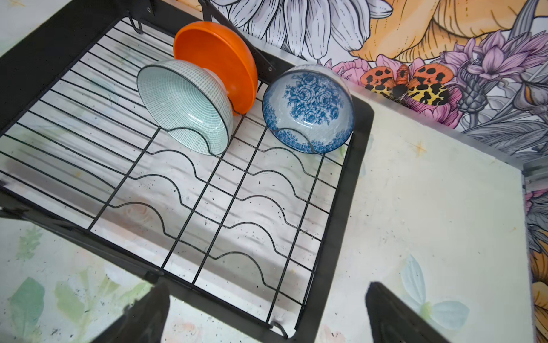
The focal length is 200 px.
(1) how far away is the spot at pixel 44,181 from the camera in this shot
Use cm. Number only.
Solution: 23.7
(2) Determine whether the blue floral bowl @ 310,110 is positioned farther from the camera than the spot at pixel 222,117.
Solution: yes
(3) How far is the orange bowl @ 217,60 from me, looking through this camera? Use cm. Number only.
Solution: 26.3
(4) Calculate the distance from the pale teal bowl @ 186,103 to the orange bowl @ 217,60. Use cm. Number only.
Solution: 6.6
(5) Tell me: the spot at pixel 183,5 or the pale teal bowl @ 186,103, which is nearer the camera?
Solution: pale teal bowl @ 186,103
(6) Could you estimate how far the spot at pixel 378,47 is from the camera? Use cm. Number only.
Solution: 34.3
